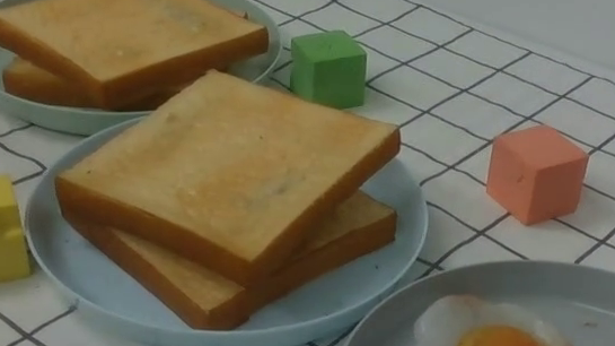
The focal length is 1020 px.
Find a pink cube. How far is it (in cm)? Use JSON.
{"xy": [535, 162], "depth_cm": 51.0}
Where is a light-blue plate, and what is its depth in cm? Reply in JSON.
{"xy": [330, 303], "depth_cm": 46.1}
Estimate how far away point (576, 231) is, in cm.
52.3
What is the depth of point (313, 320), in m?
0.421
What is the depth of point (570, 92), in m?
0.641
